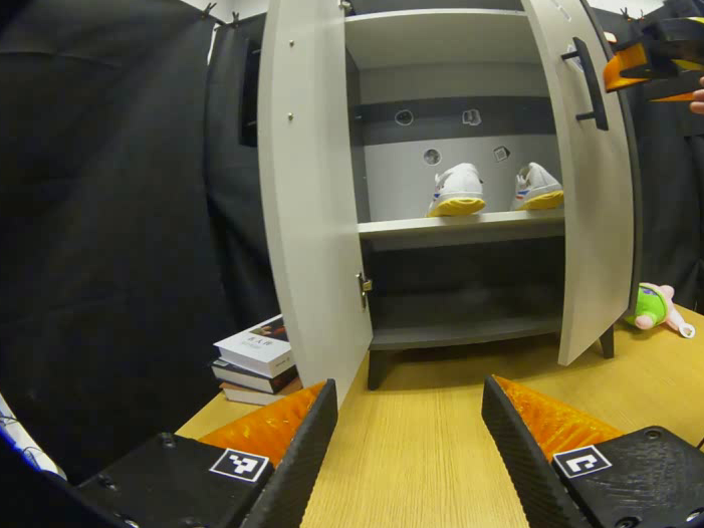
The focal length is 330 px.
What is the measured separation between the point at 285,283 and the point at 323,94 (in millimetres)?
266

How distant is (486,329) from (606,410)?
0.25 meters

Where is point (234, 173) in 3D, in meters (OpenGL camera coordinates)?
(-0.357, 0.292, -0.871)

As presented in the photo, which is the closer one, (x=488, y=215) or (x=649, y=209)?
(x=488, y=215)

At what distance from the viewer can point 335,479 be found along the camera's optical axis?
0.33 meters

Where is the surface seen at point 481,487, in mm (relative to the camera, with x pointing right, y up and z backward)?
(131, -306, -269)

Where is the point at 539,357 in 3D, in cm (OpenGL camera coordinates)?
(34.7, -21.3, -51.3)

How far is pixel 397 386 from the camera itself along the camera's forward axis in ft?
1.76

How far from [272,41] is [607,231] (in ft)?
1.45

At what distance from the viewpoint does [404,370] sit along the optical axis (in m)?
0.58

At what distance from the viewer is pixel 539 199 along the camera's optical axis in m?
0.38

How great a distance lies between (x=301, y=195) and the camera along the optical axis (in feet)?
0.97

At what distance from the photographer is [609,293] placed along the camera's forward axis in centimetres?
32.8

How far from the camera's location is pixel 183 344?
2.621ft

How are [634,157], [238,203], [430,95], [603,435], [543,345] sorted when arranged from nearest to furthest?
1. [603,435]
2. [634,157]
3. [543,345]
4. [430,95]
5. [238,203]

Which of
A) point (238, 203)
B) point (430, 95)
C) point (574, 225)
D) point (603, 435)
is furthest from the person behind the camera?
point (238, 203)

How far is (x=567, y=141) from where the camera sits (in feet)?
0.79

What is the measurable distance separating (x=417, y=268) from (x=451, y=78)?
517 mm

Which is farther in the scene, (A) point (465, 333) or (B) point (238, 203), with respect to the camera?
(B) point (238, 203)

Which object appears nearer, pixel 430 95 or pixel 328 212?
pixel 328 212

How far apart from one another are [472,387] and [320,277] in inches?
14.17

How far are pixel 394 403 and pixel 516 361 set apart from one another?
248mm

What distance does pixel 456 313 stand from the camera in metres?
0.55
